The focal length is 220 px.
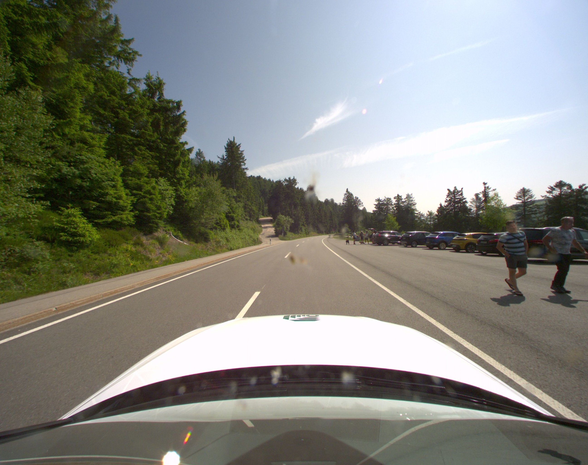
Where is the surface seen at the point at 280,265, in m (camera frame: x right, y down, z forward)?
(-0.85, 1.59, 10.40)

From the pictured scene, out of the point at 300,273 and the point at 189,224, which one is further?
the point at 189,224

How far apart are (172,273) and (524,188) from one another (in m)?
102

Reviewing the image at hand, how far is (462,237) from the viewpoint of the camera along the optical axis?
1595 centimetres

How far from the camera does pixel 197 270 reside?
9532mm

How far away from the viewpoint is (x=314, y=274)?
7900mm

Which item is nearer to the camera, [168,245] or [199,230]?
[168,245]

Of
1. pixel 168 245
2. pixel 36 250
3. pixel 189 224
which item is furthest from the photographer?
pixel 189 224

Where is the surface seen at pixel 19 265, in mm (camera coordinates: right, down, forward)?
(-8541, 1048, 6748)

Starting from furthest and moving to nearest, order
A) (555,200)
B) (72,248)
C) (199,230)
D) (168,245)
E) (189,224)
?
(555,200)
(199,230)
(189,224)
(168,245)
(72,248)

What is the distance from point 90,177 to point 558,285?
1787cm

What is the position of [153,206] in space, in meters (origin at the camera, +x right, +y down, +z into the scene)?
(-9.44, -1.61, 14.35)

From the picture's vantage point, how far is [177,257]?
13446mm

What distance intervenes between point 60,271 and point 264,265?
279 inches

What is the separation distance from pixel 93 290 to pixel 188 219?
48.0 ft

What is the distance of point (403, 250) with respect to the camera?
17.6 meters

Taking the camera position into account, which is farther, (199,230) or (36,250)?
(199,230)

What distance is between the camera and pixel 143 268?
10.3 meters

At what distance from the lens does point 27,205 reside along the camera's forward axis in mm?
6508

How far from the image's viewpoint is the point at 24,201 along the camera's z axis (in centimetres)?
648

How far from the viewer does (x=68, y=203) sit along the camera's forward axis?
1056 cm

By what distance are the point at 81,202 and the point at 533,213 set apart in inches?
4116

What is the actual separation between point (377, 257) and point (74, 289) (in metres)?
13.0
